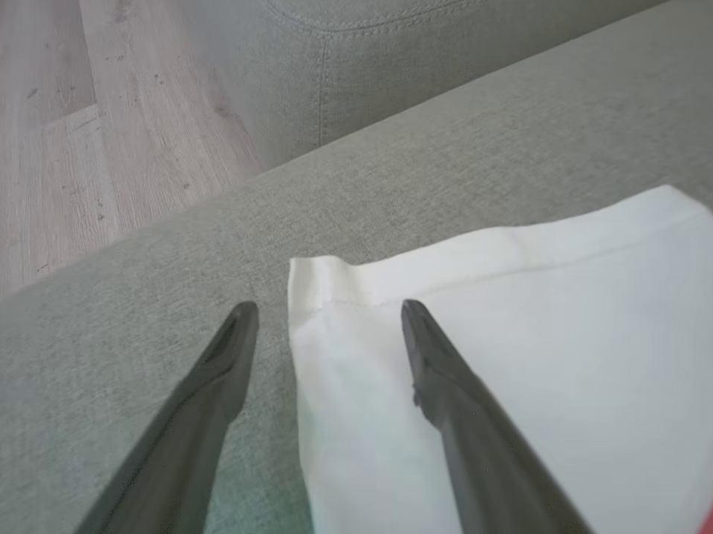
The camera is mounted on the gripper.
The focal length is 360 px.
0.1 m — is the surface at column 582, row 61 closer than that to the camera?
No.
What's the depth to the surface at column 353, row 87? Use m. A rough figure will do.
0.28 m.
